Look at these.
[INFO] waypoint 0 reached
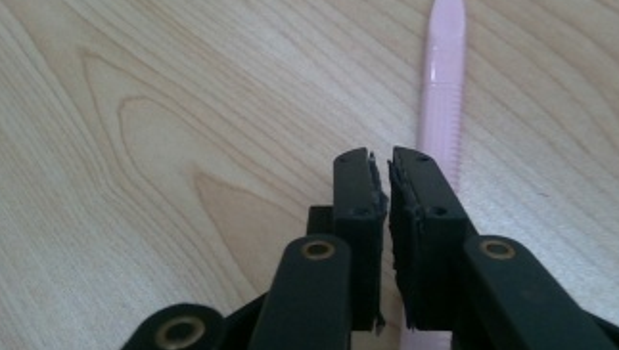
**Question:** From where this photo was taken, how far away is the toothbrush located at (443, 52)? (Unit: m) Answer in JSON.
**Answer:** {"estimate_m": 0.134}

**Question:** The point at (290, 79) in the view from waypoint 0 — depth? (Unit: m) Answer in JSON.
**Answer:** {"estimate_m": 0.143}

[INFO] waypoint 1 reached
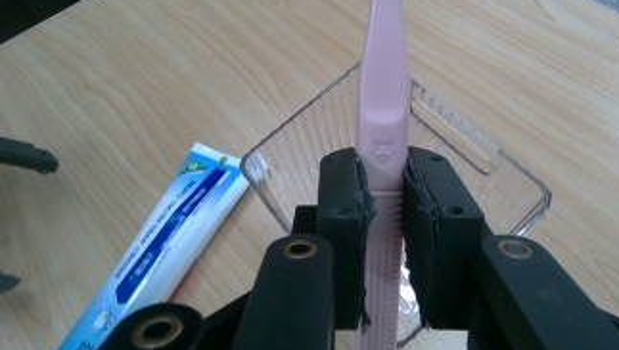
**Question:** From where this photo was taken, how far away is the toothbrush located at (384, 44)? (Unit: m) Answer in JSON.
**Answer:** {"estimate_m": 0.095}

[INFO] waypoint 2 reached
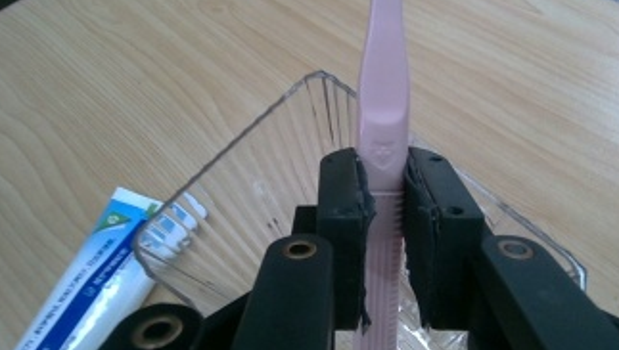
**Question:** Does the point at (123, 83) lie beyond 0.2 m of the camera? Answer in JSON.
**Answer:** {"estimate": true}

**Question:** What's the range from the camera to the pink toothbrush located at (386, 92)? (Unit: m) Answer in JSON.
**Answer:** {"estimate_m": 0.094}

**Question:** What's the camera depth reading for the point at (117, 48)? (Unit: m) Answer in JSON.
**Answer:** {"estimate_m": 0.346}

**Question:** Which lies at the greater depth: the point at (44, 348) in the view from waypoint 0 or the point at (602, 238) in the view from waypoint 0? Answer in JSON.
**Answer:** {"estimate": "point at (44, 348) in the view from waypoint 0"}

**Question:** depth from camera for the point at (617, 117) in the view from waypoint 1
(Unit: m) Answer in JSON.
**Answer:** {"estimate_m": 0.294}

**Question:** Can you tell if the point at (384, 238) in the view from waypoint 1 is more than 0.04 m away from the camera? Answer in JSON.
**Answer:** {"estimate": true}

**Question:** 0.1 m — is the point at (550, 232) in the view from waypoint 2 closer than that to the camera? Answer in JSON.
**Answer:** {"estimate": false}

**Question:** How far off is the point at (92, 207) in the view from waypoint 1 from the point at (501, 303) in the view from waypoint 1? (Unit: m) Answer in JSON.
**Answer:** {"estimate_m": 0.327}

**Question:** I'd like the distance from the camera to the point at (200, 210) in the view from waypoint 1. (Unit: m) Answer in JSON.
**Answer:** {"estimate_m": 0.287}

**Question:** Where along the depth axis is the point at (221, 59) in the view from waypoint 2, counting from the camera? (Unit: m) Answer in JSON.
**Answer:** {"estimate_m": 0.324}

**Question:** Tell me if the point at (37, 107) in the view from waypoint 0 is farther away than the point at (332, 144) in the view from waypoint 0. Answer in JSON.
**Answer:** {"estimate": true}

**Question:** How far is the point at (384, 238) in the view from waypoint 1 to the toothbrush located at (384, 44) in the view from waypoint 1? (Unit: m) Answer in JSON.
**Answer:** {"estimate_m": 0.046}

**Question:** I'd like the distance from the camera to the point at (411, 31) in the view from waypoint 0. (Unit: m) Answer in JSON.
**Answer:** {"estimate_m": 0.139}

